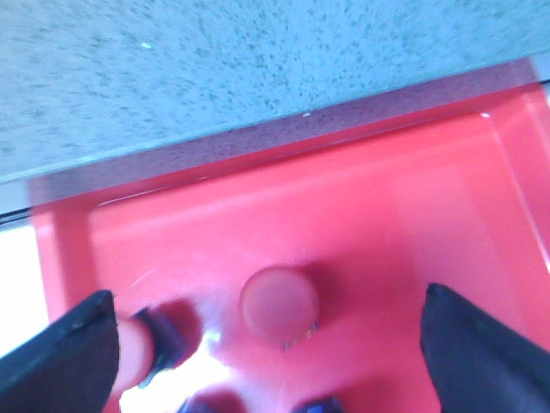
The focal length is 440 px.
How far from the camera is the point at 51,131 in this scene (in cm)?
21.2

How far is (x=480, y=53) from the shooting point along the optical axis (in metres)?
0.222

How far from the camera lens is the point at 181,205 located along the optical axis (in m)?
0.299

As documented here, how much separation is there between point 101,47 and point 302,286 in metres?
0.154

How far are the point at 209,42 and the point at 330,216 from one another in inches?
5.36

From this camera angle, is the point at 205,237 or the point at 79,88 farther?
the point at 205,237

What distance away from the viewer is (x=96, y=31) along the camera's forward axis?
0.223 meters

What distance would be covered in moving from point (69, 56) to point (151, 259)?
0.434 feet

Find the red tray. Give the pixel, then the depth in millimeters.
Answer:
(388,229), 296 millimeters

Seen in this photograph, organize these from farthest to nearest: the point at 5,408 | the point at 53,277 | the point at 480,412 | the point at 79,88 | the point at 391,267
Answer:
the point at 391,267
the point at 53,277
the point at 79,88
the point at 480,412
the point at 5,408

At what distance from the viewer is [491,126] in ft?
1.023

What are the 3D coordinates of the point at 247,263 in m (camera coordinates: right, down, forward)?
(-0.018, 0.037, 0.291)

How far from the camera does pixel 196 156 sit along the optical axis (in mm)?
237

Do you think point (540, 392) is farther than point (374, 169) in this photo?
No

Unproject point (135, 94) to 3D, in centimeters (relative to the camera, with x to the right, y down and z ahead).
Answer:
(-6.8, -5.5, 21.6)

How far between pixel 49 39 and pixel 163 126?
7.5 centimetres

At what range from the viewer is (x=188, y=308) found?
0.935ft

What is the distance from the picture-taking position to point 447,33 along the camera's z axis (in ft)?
0.736
